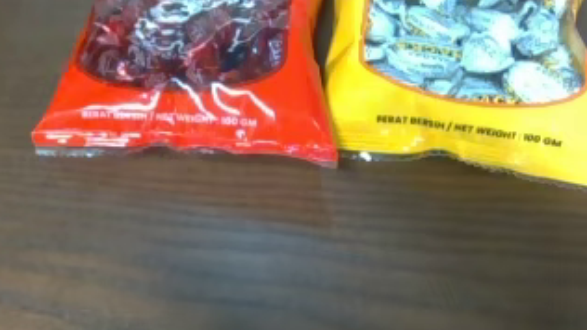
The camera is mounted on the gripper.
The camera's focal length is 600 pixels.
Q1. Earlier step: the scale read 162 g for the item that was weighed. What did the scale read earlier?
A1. The scale read 162 g.

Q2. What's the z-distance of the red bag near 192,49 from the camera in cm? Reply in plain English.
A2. The distance from the camera to the red bag near 192,49 is 22.5 cm.

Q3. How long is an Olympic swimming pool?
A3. An Olympic swimming pool is 50 metres long.

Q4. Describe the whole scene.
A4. Two candy packets lie side by side at the top of the view, a red one on the left and a yellow one on the right. Each has a clear window showing the wrapped sweets inside. The rest of the view is a dark brown wood-grain surface.

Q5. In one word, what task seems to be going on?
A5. Sorting

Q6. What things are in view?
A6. Two packets of wrapped candies, one red and one yellow, on a dark wooden surface.

